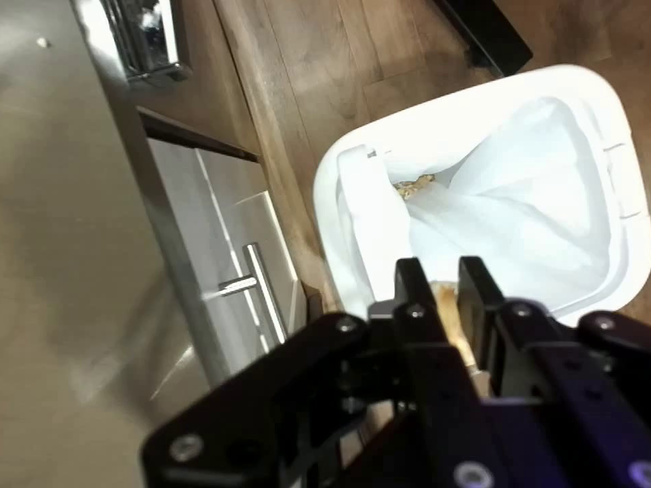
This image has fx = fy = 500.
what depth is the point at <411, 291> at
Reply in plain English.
Judging by eye, the point at <411, 291> is 14.1 centimeters from the camera.
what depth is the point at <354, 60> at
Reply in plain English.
Judging by eye, the point at <354, 60> is 113.4 centimeters from the camera.
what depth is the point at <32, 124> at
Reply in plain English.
Judging by eye, the point at <32, 124> is 22.2 centimeters from the camera.
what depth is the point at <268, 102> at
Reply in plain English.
Judging by eye, the point at <268, 102> is 113.4 centimeters from the camera.
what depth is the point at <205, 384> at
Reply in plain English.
Judging by eye, the point at <205, 384> is 23.5 centimeters from the camera.
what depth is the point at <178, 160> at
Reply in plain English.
Judging by eye, the point at <178, 160> is 35.6 centimeters from the camera.
